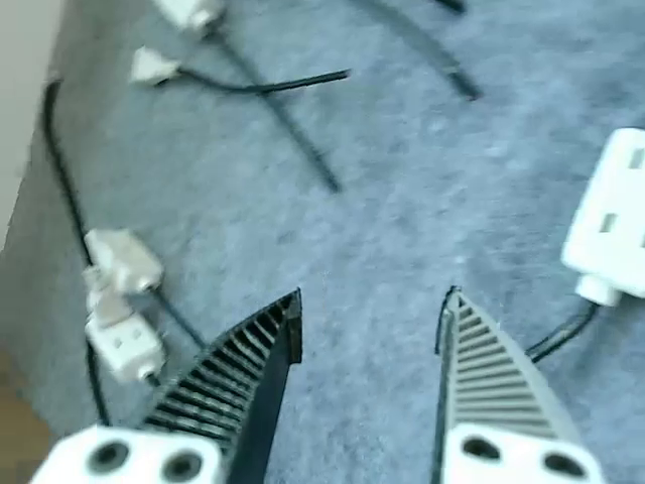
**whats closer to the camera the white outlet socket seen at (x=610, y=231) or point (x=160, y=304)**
The white outlet socket seen at (x=610, y=231)

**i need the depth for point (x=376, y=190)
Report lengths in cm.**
Approx. 21.2 centimetres

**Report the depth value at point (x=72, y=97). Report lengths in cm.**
Approx. 35.7 centimetres

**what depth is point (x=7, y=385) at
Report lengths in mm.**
Approx. 379 millimetres

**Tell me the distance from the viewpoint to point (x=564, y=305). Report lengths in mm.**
Approx. 168 millimetres

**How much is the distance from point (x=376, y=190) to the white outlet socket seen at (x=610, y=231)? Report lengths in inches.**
Approx. 3.8 inches

